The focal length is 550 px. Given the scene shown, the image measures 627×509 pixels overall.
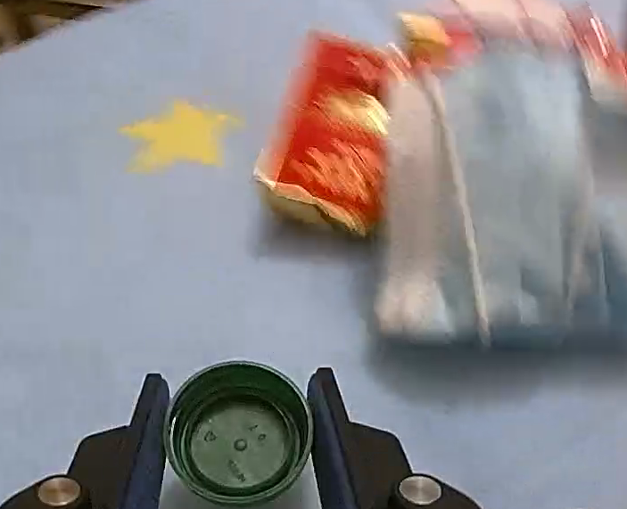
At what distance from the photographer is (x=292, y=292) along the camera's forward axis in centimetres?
16.4

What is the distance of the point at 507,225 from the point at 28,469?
0.475 feet

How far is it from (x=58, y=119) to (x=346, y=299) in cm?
16.3

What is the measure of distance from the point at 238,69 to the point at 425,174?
0.426ft

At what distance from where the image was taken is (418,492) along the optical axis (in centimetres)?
8.0

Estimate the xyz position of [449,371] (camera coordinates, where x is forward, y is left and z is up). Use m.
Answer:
(0.146, -0.038, -0.032)

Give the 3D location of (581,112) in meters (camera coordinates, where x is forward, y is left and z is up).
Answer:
(0.132, -0.073, 0.037)

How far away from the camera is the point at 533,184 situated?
130 mm

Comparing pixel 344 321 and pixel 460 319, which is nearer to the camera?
pixel 460 319

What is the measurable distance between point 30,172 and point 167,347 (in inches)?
4.42

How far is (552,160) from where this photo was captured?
0.129 m

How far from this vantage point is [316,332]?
0.155 m

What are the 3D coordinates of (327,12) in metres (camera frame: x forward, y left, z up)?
(0.263, -0.010, 0.125)

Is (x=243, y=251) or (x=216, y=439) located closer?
(x=216, y=439)

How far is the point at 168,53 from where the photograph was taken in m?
0.253

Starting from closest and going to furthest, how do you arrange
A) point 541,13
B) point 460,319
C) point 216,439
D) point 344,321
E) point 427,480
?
point 427,480 → point 216,439 → point 460,319 → point 344,321 → point 541,13

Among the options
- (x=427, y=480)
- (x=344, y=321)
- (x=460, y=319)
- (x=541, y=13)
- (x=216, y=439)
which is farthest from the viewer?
(x=541, y=13)

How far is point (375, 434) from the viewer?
0.323ft

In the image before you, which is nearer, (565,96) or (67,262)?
(565,96)

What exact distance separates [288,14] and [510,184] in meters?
0.180

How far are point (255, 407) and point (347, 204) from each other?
7.5 cm

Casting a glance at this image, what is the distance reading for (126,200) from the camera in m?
0.192

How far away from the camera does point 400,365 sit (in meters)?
0.148
